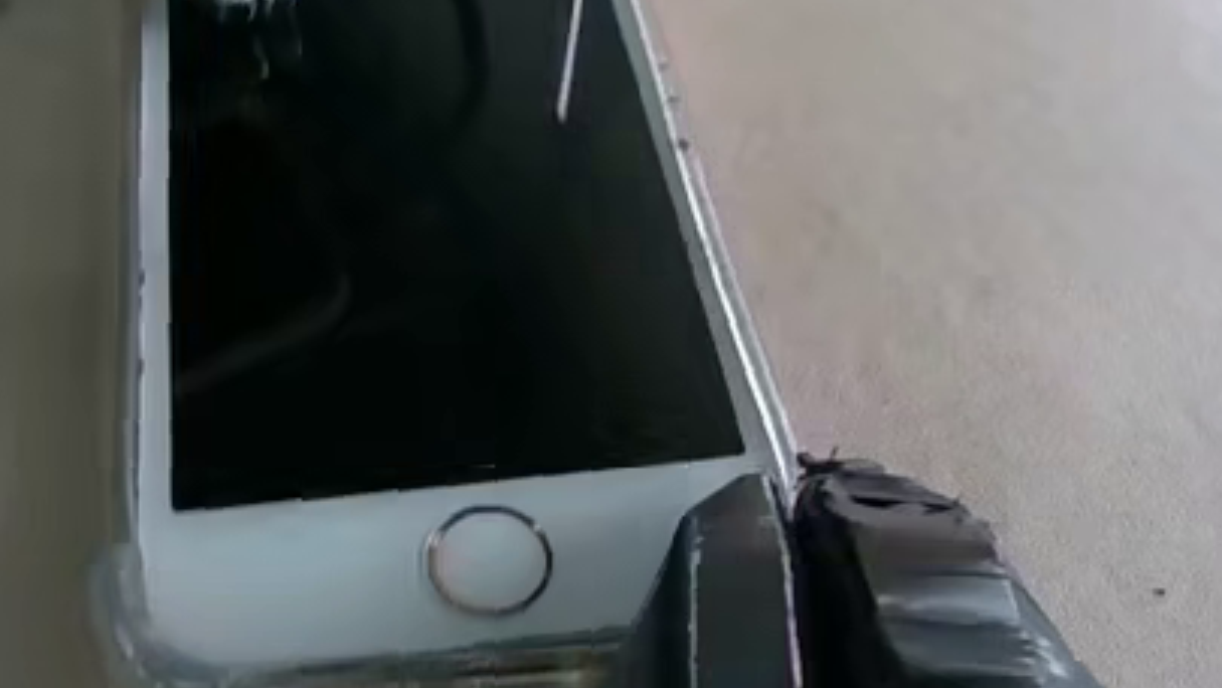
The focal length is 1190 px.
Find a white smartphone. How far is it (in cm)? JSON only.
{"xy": [369, 466], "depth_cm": 9.9}
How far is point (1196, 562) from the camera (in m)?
0.12
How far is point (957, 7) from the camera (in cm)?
16.5
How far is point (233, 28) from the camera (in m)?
0.12
